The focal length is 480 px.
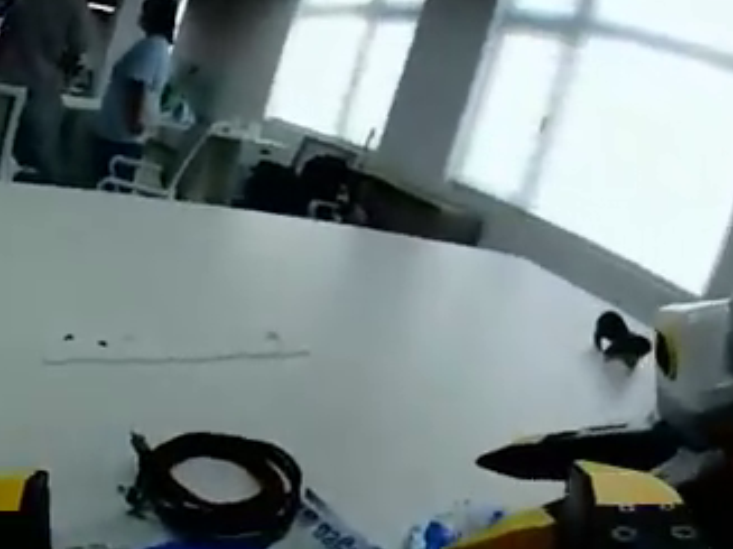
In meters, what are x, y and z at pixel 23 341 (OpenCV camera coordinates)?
(-0.301, 0.061, 0.338)

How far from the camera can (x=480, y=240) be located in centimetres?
279.6

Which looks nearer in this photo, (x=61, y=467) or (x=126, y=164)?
(x=61, y=467)

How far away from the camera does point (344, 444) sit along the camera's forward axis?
0.393 m

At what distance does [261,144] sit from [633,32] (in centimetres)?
259.7

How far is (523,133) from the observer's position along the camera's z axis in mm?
2662

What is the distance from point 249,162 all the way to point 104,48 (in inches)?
120.65

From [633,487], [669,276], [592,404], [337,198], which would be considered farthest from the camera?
[337,198]

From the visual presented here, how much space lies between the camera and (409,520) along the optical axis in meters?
0.327

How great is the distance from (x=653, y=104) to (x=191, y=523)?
2704mm

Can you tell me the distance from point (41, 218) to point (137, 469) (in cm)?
53.0

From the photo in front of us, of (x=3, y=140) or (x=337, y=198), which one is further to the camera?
(x=337, y=198)

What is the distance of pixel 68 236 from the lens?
587 millimetres

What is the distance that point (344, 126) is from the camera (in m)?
3.748

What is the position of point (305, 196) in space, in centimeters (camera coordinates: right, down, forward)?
(-34.8, -45.9, 274.1)

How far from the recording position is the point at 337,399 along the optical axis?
1.510ft

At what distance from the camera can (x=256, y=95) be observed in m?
4.612

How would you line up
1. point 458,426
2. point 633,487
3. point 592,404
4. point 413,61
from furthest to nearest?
point 413,61 → point 592,404 → point 458,426 → point 633,487

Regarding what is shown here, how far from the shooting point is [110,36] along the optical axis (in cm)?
443.2

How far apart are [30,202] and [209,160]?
2.616 meters

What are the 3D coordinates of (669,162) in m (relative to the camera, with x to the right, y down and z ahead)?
(1.593, -0.564, 2.057)

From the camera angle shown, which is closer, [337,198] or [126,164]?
[126,164]

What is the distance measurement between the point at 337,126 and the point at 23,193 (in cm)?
333.2
